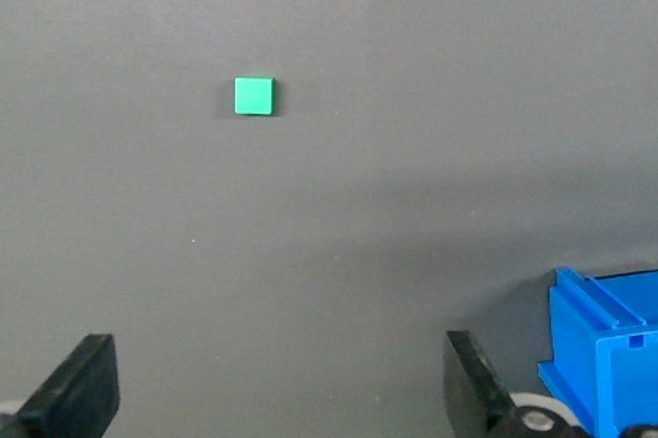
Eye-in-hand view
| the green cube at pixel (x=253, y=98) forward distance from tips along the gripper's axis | 40.6 cm |
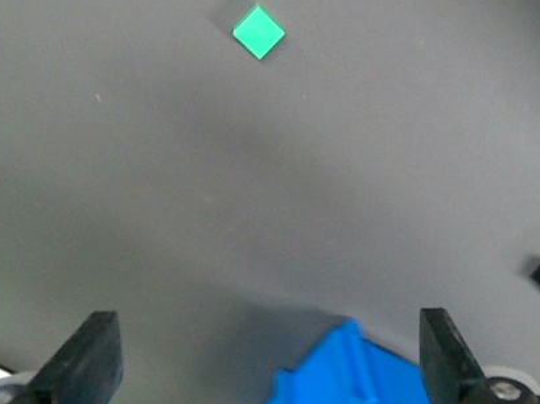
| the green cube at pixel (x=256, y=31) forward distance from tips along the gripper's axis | 33.6 cm |
